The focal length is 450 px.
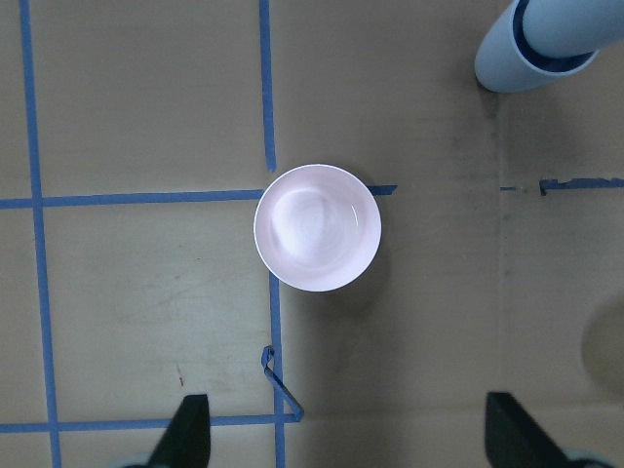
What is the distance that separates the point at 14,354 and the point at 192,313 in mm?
192

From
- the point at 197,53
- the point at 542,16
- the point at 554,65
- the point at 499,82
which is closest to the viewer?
the point at 542,16

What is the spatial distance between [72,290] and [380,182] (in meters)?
0.337

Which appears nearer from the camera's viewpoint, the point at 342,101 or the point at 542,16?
the point at 542,16

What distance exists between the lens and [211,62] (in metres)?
0.453

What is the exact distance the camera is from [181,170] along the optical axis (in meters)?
0.460

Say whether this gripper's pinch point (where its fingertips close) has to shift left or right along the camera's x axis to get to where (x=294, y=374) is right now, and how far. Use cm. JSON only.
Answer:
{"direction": "left", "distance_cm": 3.4}

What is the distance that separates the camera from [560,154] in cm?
46.4

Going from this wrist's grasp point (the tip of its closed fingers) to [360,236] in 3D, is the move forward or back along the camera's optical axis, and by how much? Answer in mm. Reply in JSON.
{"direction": "forward", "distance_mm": 290}

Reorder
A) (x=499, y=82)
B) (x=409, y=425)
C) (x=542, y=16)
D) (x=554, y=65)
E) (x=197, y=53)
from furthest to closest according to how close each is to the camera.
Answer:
(x=409, y=425), (x=197, y=53), (x=499, y=82), (x=554, y=65), (x=542, y=16)

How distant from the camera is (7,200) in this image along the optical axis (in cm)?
45.9

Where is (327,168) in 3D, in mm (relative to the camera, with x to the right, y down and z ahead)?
(10, -61, 421)

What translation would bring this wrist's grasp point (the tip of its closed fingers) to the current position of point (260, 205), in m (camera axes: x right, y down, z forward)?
(-0.064, -0.085, 0.264)

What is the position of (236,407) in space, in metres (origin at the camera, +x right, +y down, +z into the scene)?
(-0.085, 0.184, 0.478)

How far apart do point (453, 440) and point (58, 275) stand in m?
0.452

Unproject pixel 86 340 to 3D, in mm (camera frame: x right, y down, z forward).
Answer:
(-240, 112, 471)

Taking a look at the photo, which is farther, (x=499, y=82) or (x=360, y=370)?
(x=360, y=370)

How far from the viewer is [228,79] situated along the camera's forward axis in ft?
1.490

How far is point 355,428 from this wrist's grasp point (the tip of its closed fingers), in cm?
35.6

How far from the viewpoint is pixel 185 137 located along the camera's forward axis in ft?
1.502

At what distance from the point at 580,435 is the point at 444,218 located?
28.1cm

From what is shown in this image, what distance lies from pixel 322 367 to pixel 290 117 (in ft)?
0.859

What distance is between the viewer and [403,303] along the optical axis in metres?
0.473

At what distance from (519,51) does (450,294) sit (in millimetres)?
240

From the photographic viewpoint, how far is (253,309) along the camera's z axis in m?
0.471

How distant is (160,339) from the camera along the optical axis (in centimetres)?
47.2

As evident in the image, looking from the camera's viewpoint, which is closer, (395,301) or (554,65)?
(554,65)
